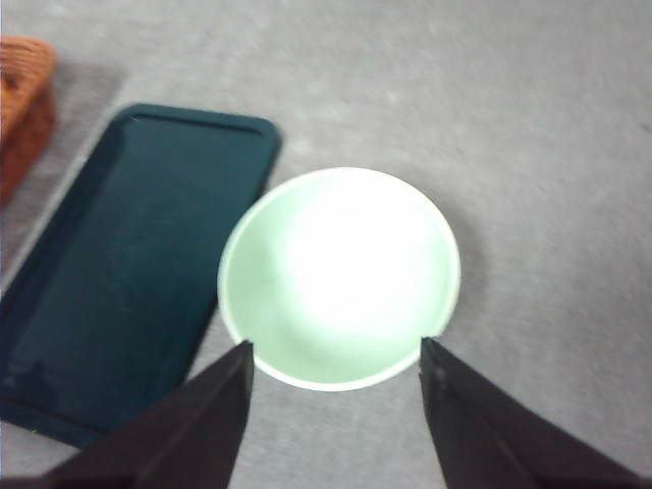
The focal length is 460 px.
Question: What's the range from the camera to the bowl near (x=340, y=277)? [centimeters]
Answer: 31.8

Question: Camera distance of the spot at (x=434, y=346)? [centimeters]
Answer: 11.9

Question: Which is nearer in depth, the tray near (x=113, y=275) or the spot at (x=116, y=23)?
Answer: tray near (x=113, y=275)

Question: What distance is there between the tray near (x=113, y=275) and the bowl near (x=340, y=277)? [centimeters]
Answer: 16.7

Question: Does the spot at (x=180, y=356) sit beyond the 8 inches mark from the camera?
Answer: Yes

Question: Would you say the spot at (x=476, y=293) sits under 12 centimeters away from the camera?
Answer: No

